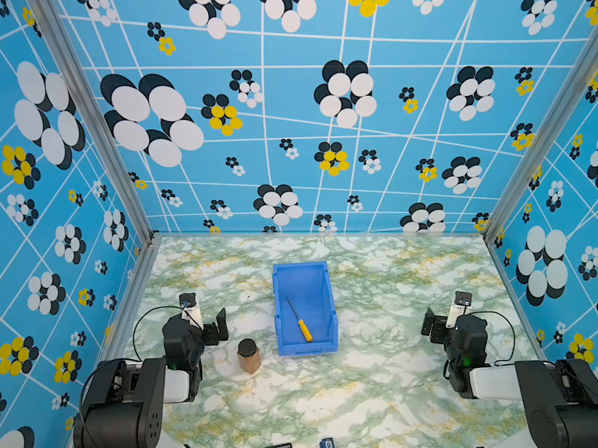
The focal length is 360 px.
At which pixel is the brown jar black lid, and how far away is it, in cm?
(249, 354), 84.7 cm
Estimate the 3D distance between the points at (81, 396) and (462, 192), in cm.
112.6
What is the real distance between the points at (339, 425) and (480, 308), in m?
0.540
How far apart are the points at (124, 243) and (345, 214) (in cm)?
72.3
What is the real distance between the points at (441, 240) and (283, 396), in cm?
74.1
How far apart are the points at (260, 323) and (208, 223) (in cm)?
42.9
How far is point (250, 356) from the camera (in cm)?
85.7
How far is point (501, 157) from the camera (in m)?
1.022
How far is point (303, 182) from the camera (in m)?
1.117
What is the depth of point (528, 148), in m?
1.006
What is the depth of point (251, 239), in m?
1.210
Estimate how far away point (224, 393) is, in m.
0.885
